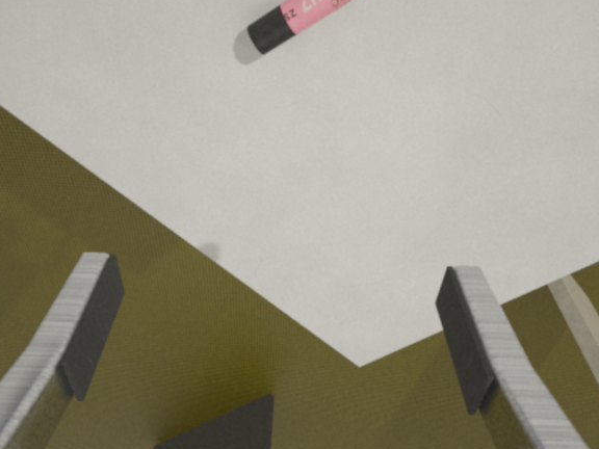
Checking: how far is the battery @ 304,9 from my camera right now? A rough figure will do. Tell me briefly. Answer: 20 centimeters from the camera.
Guess how far the surface at 264,179 is from the lens. A rough figure will do. Answer in a sentence. Answer: The camera is 27 centimeters from the surface at 264,179.
Could you estimate how far the surface at 484,101 is from the camera? A rough figure will do. Tell me briefly. Answer: 24 centimeters.
Which is farther away in this picture, the surface at 400,274 or the surface at 519,191? Tell me briefly. Answer: The surface at 400,274.
What depth does the camera see the surface at 302,311 at? A rough figure will do. Answer in a sentence. Answer: I'd estimate 34 centimeters.
Distance of the surface at 329,221 from the lens? A rough figure will do. Answer in a sentence. Answer: It's about 29 centimeters away.
Find the distance between the surface at 424,214 and the camera. A rough figure will do. Tell me briefly. Answer: 28 centimeters.
Compute the norm of the vector from the battery @ 304,9 to the surface at 400,274. A rough figure will do. Answer in a sentence. Answer: It comes to 18 centimeters.
